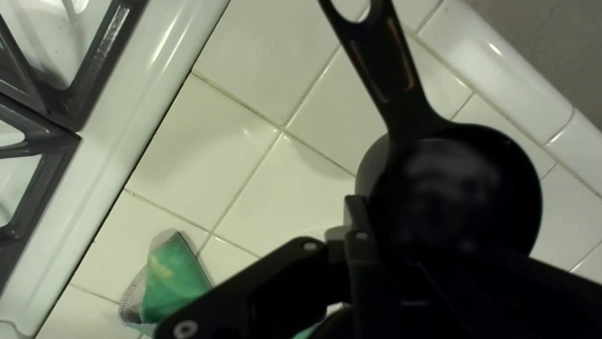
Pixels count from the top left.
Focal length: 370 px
The actual distance between the pot seen at 457,193 and the surface at 214,89 is close to 18.9cm.
The depth of the surface at 221,87 exceeds that of the surface at 476,184 by 10.5cm.
Of the pair the pot seen at 457,193 and the surface at 344,247, the one farther out is the pot seen at 457,193.
In the real scene, the surface at 596,84 and the surface at 344,247 are separated by 163.3cm, point to point.
In this image, the depth of the surface at 17,110 is roughly 26.4cm.
From the lens, the surface at 596,84 is about 133.5cm away.
Looking through the camera, the surface at 114,171 is about 29.9cm away.
The depth of the surface at 214,89 is 28.1cm.
